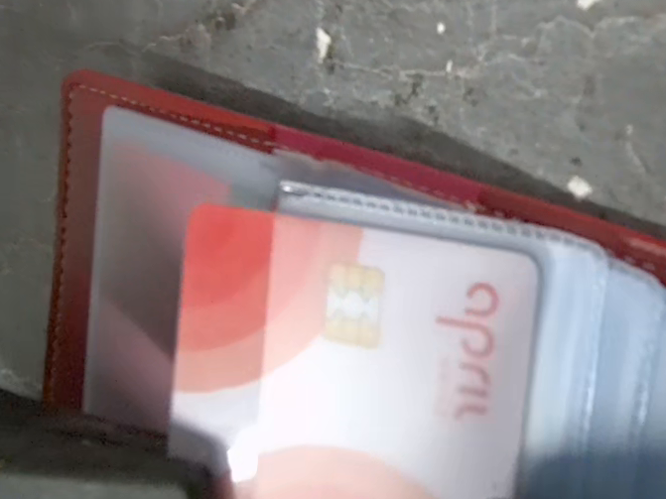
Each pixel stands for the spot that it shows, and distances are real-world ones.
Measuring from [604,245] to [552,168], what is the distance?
0.013 meters

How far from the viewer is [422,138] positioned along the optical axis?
0.110 metres

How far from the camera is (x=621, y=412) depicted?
83 mm

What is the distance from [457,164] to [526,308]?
0.088 feet

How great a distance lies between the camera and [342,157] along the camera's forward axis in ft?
0.389

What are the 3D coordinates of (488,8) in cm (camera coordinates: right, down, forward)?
(2.4, -3.5, 9.8)

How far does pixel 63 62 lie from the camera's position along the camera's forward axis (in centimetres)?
18.2

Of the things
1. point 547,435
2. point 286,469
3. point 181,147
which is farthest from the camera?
point 181,147

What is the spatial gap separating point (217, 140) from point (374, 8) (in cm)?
3.6

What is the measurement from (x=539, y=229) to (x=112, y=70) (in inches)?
4.49

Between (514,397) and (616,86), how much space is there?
0.142ft

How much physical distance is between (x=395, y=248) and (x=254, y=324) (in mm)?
26

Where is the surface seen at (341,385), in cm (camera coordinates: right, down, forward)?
(0.3, 1.9, 10.7)

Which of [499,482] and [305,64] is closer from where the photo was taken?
[499,482]

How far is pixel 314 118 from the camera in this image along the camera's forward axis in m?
0.127

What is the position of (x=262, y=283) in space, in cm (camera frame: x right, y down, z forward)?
(-0.9, 0.4, 10.9)

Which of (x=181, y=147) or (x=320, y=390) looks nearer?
(x=320, y=390)

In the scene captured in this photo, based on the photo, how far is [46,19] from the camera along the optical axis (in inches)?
7.27

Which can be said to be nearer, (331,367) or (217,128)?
(331,367)

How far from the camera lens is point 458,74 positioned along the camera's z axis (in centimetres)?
10.3

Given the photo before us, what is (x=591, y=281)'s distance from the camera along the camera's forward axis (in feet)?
0.276

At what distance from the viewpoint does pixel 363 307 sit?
0.336 ft

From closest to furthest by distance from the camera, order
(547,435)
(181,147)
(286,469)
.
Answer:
(547,435) < (286,469) < (181,147)
